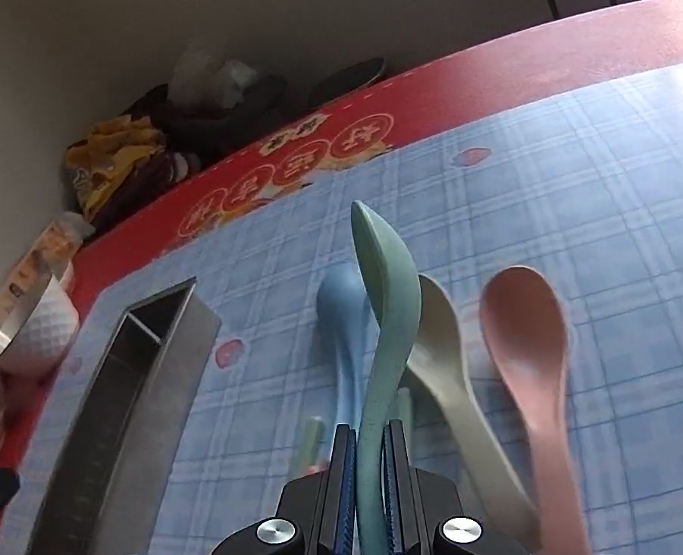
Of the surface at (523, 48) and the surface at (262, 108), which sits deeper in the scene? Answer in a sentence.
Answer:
Of the surface at (523, 48) and the surface at (262, 108), the one farther from the camera is the surface at (262, 108).
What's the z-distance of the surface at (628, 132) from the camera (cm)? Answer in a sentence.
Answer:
The surface at (628, 132) appears at a camera distance of 26.0 centimetres.
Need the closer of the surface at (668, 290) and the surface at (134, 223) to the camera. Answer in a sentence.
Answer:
Between the surface at (668, 290) and the surface at (134, 223), the one that comes first in depth is the surface at (668, 290).
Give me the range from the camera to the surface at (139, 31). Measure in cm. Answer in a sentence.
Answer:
The surface at (139, 31) lies at roughly 116.8 centimetres from the camera.
